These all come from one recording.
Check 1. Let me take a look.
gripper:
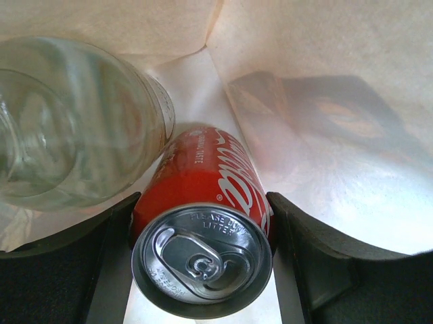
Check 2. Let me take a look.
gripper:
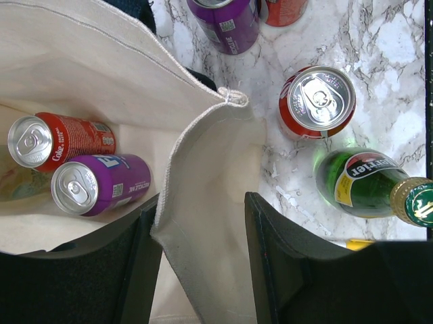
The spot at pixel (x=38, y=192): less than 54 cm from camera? Yep.
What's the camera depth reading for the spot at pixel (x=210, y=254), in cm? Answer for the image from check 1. 9.8 cm, roughly.
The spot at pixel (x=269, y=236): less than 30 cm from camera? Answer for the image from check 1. Yep.
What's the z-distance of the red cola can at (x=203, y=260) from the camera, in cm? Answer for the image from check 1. Looks like 9.9 cm.
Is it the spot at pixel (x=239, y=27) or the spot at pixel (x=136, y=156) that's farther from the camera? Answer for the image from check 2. the spot at pixel (x=136, y=156)
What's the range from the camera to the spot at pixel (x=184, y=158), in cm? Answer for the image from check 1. The spot at pixel (x=184, y=158) sits about 12.6 cm away.
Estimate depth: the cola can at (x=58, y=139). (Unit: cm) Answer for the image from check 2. It's about 27.0 cm away.
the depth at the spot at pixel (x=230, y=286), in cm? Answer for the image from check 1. The spot at pixel (x=230, y=286) sits about 10.3 cm away.
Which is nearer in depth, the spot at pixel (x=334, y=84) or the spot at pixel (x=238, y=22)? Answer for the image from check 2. The spot at pixel (x=334, y=84).
